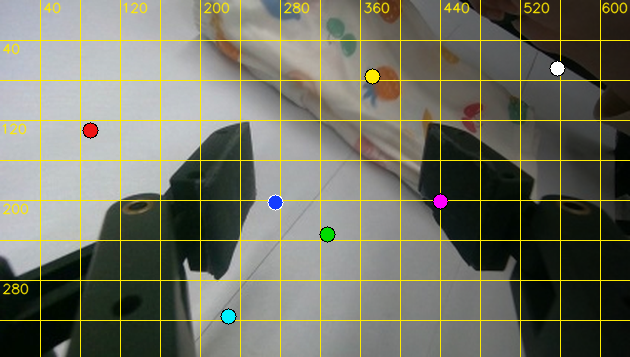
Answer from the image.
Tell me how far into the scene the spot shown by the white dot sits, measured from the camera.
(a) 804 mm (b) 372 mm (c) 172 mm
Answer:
b
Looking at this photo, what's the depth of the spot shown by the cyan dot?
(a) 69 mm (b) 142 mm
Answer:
b
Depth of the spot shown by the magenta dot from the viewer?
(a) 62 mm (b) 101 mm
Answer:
b
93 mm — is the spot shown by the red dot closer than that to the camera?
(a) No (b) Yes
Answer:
a
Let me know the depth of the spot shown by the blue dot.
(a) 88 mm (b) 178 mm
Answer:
b
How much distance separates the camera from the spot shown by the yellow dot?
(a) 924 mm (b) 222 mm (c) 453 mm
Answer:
b
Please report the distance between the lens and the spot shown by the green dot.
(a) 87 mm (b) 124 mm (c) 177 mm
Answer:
c
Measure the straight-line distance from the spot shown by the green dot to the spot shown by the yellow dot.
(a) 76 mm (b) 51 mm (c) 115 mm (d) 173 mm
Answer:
c
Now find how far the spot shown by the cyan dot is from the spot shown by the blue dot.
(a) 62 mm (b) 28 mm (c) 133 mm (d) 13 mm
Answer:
a
